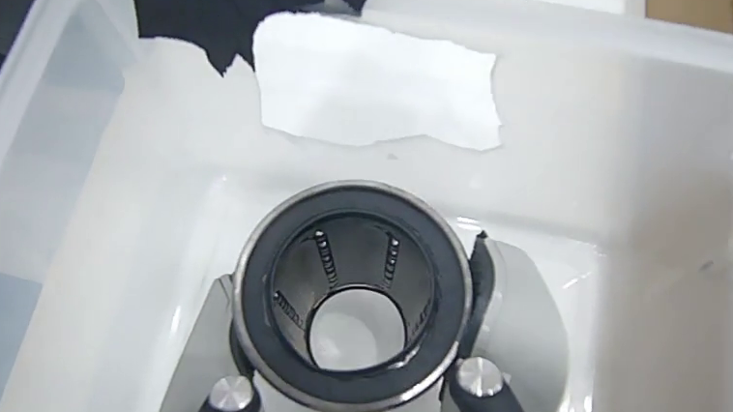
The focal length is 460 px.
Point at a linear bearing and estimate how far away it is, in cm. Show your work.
Position in the image: (351, 385)
Edges: (234, 272), (466, 322)
Size in the image = √((466 - 234)² + (322 - 272)²) = 237 px
Real size ≈ 5.4 cm
Distance from the camera = focal length × real size / size in the image = 460 × 5.4 / 237 = 10.5 cm
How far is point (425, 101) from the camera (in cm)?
13.5
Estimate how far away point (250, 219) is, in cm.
19.9
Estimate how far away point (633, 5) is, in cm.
22.3
